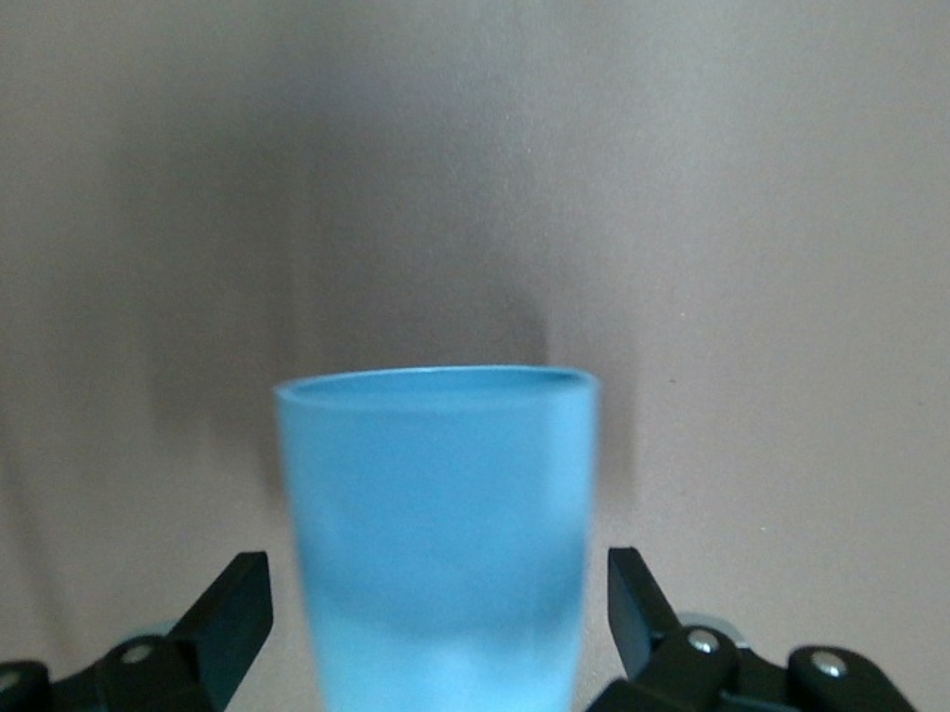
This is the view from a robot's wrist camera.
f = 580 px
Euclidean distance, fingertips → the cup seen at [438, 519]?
About 33 millimetres.
